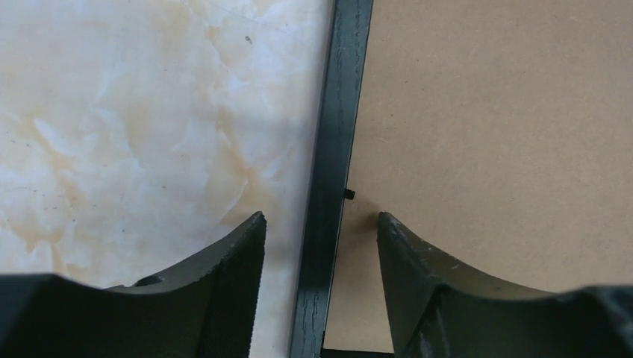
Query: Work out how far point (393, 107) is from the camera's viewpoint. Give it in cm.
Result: 14.9 cm
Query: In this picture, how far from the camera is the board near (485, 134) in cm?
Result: 15.4 cm
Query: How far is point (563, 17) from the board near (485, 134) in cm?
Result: 6.4 cm
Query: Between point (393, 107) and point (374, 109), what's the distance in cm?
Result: 0.9 cm
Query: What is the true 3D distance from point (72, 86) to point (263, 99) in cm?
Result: 8.3 cm
